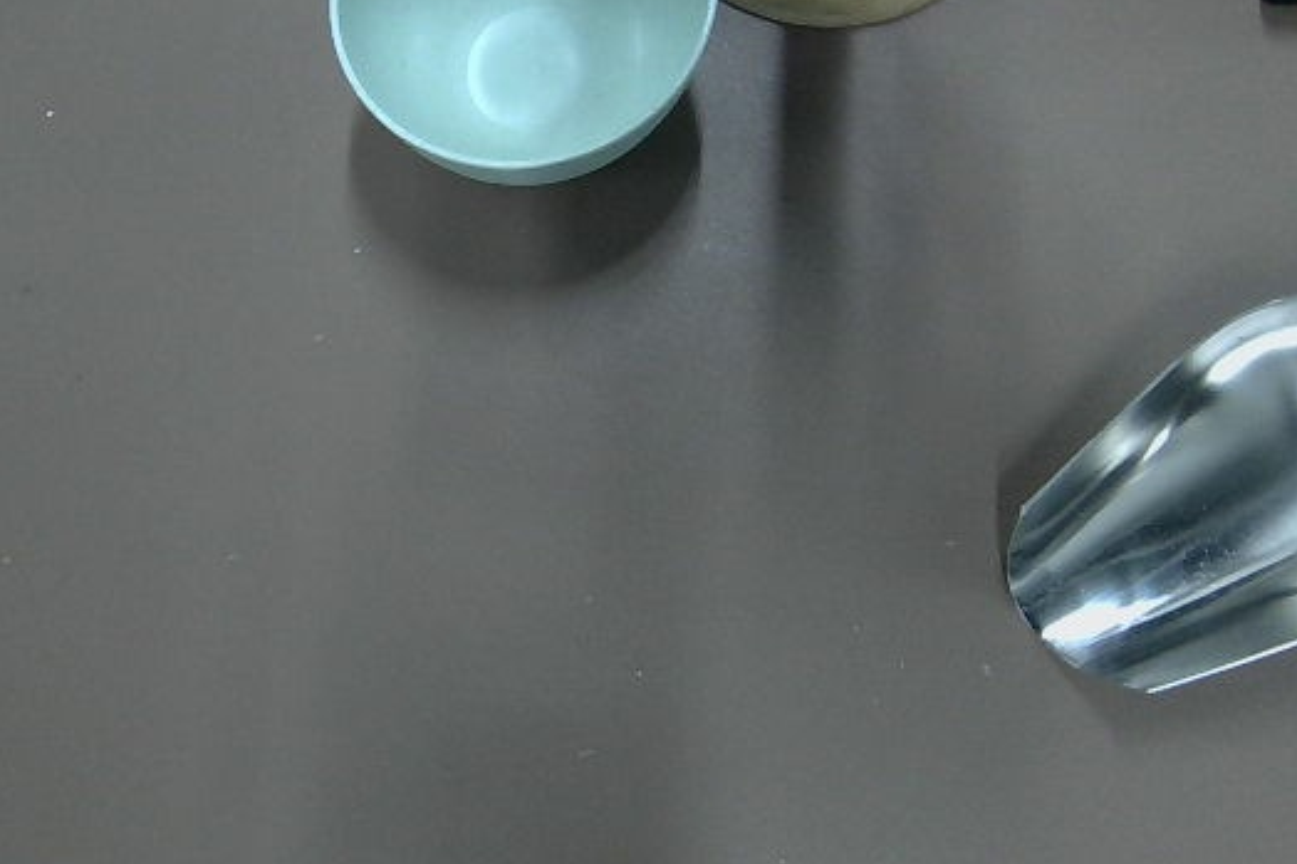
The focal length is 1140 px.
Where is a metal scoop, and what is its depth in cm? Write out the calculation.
Pixel: (1174, 560)
Edge pixels: (1174, 365), (1174, 686)
Size in the image = 686 - 365 = 321 px
True size ≈ 10.2 cm
Depth = focal length * true size / size in the image = 1140 * 10.2 / 321 = 36.2 cm
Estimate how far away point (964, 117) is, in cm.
42.5
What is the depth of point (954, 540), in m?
0.390
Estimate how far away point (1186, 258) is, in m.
0.404
